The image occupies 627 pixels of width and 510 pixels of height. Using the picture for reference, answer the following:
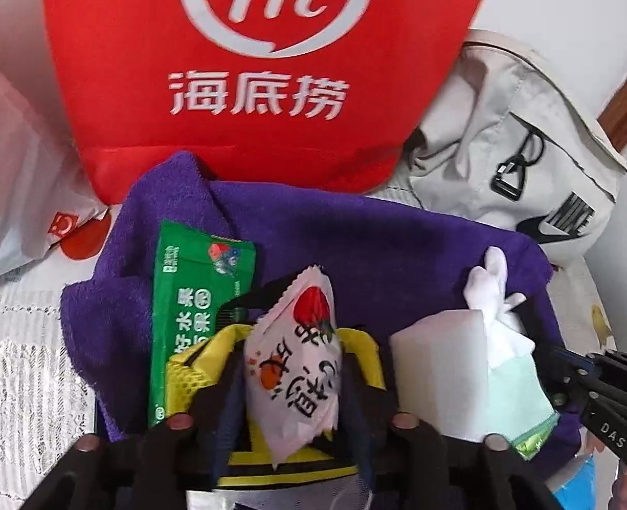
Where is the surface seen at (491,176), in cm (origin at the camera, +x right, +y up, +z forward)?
(14.3, 6.5, 21.9)

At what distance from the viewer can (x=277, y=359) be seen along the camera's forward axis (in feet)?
0.34

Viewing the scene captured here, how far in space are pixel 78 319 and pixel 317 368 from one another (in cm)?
10.5

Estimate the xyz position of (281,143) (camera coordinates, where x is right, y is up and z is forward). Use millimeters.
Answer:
(-19, 69, 185)

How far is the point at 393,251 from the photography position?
0.23 metres

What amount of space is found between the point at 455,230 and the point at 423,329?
12.1 cm

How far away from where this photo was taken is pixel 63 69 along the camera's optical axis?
0.10m

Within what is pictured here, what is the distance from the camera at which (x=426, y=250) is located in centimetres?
23.5

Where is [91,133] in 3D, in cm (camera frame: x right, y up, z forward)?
(-12.9, 7.6, 14.2)

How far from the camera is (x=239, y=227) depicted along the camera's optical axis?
18.6 centimetres

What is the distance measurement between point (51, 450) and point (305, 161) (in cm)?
23.9

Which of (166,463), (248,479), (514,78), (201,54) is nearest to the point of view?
(166,463)

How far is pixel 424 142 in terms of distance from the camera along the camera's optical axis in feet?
0.77

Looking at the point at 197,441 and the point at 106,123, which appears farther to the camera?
the point at 106,123

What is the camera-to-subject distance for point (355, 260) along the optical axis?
0.713 ft

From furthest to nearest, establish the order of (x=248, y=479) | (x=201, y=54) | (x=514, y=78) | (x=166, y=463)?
(x=514, y=78), (x=201, y=54), (x=248, y=479), (x=166, y=463)

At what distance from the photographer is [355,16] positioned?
121 mm

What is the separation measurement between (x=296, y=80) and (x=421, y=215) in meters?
0.13

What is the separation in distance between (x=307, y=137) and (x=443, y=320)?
131mm

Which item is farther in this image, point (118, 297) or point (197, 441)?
point (118, 297)

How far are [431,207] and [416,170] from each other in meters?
0.04

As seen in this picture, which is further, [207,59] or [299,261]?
[299,261]

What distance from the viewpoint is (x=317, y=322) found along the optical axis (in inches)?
4.36
